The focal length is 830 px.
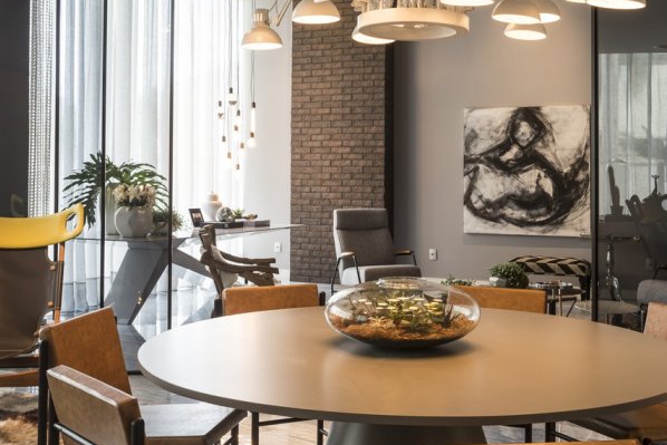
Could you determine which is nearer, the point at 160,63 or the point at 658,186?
the point at 658,186

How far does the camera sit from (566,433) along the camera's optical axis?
390 centimetres

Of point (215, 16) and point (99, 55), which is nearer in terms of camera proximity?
point (99, 55)

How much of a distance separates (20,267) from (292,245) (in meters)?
4.91

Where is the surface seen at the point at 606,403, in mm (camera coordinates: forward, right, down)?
(1682, 554, 367)

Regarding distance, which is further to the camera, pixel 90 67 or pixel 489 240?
pixel 489 240

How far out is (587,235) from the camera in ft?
25.8

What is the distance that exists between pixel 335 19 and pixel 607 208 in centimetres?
227

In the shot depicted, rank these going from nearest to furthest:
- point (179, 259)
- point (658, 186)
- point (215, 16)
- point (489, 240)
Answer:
point (658, 186) → point (179, 259) → point (489, 240) → point (215, 16)

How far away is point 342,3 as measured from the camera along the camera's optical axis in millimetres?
8913

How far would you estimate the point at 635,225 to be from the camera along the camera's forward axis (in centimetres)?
424

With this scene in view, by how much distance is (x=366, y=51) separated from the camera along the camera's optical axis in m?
8.73

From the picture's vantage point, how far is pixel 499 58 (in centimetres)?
835

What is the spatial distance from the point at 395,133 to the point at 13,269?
17.0ft

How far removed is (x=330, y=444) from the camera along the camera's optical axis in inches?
96.1

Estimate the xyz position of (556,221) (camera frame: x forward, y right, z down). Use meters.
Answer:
(8.05, 2.16, -0.01)

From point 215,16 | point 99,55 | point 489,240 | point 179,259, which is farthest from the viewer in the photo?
point 215,16

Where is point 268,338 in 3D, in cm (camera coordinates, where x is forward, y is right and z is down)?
(238, -19, 33)

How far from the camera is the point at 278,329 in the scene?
8.32 feet

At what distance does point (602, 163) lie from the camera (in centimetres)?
443

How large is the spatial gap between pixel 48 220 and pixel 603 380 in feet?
11.5

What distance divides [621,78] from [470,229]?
4241mm

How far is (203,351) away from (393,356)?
1.62 feet
